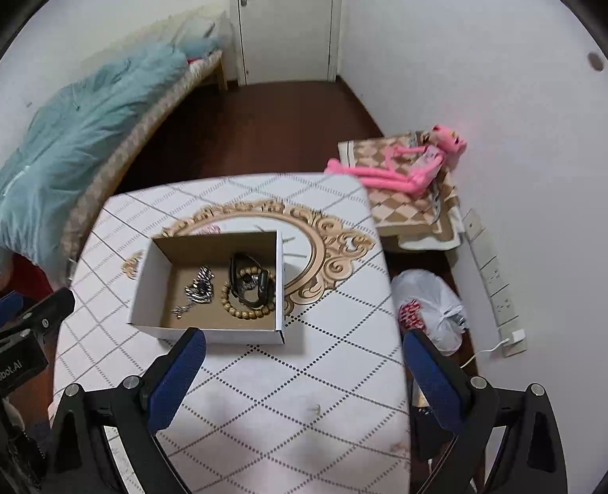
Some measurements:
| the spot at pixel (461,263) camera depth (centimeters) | 68.4 |
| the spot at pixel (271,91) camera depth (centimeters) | 181.2 |
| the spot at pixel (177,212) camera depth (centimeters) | 39.8 |
